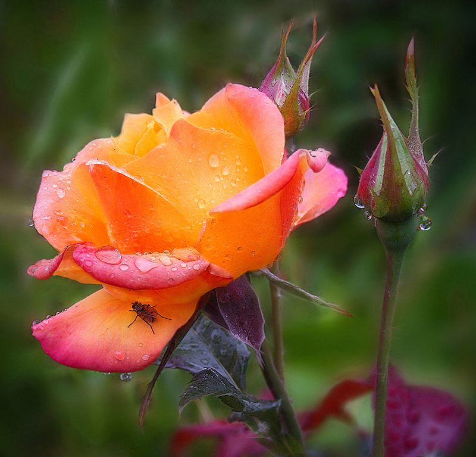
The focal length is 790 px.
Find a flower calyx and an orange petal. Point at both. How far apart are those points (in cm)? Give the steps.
Flower calyx: pixel (395, 163), depth ≈ 16.9 cm
Orange petal: pixel (109, 334), depth ≈ 16.9 cm
Gap in the image plane ≈ 7.2 cm
Depth gap = 16.9 - 16.9 = 0.0 cm
Distance = √(gap in the image plane² + depth gap²) = √(7.2² + 0.0²) = 7.2 cm
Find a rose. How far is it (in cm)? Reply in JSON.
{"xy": [169, 220], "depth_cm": 17.2}
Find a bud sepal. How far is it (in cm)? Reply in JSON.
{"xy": [291, 85], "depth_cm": 18.8}
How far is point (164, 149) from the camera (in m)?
0.174
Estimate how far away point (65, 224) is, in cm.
18.3
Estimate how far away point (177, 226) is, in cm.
17.3
